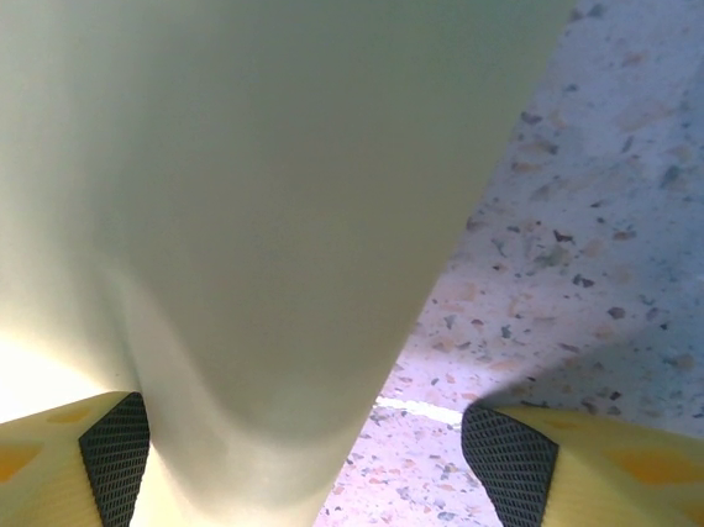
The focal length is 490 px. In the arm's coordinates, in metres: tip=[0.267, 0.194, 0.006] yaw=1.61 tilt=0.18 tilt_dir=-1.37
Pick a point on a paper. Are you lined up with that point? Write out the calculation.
Paper: at (224, 120)
Where the gripper would land: (317, 415)
Gap right in the image ≈ -0.013 m
Gap up in the image ≈ 0.057 m
Image right, in the arm's axes = (cos(yaw), sin(yaw)) = (cos(1.61), sin(1.61)) = (-0.039, 0.999)
Image up, in the arm's axes = (-sin(yaw), cos(yaw)) = (-0.999, -0.039)
Move = gap right * image right + gap up * image up = -0.013 * (-0.039, 0.999) + 0.057 * (-0.999, -0.039) = (-0.056, -0.015) m
New position = tip + move = (0.267, 0.194) + (-0.056, -0.015) = (0.211, 0.179) m
Distance to move = sqrt((-0.056)^2 + (-0.015)^2) = 0.058 m
Lined up (within 0.02 m)? 0.058 >= 0.02, so no
